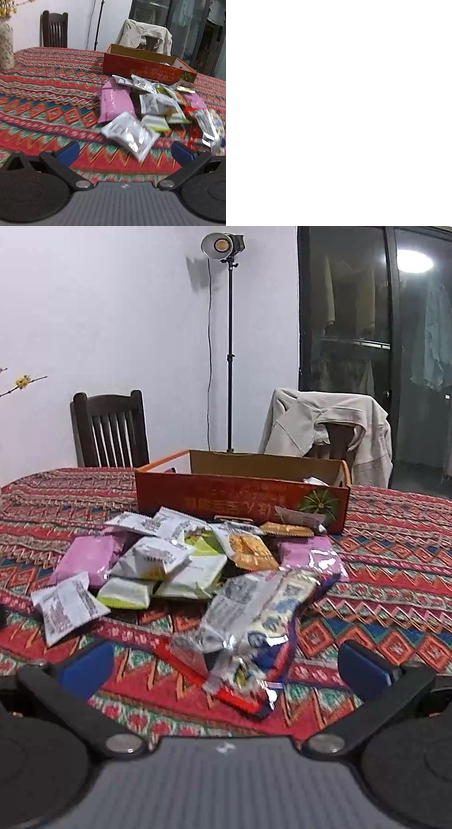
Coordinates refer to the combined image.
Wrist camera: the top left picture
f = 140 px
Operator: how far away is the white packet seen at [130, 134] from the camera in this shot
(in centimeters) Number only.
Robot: 20.8
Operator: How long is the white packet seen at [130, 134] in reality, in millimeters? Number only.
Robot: 76
